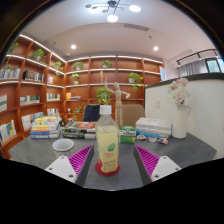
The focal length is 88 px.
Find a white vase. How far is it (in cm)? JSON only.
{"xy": [179, 110], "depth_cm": 39.9}
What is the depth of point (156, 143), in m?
0.402
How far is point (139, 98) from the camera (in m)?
2.469
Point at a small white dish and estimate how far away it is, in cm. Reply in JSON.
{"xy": [63, 145], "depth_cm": 25.9}
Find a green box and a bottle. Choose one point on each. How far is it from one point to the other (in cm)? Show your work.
Green box: at (128, 132), depth ≈ 41.7 cm
Bottle: at (108, 145), depth ≈ 21.5 cm
Offset across the image ≈ 9.0 cm
Depth offset = 41.7 - 21.5 = 20.2 cm
Distance = √(offset across the image² + depth offset²) = √(9.0² + 20.2²) = 22.1 cm
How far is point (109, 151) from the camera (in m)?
0.219
